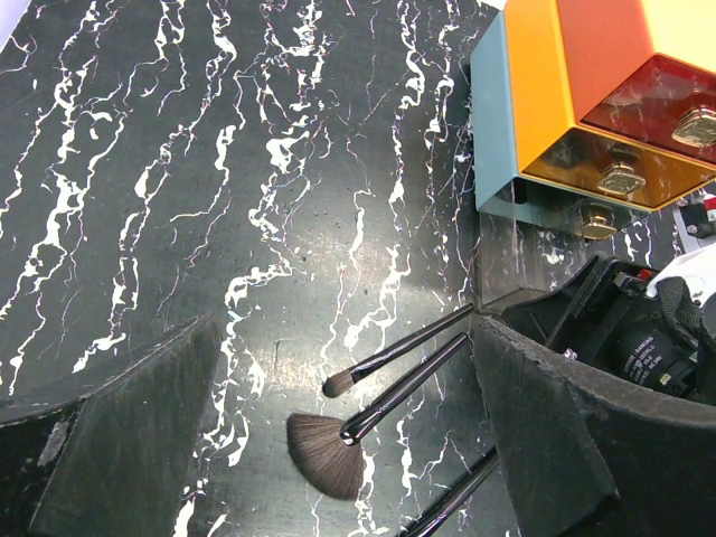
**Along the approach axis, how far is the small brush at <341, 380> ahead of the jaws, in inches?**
The axial distance from the jaws to the small brush at <341, 380> is 3.3 in.

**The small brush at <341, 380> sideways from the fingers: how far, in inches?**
With respect to the gripper tips, the lateral displacement of the small brush at <341, 380> is 0.2 in left.

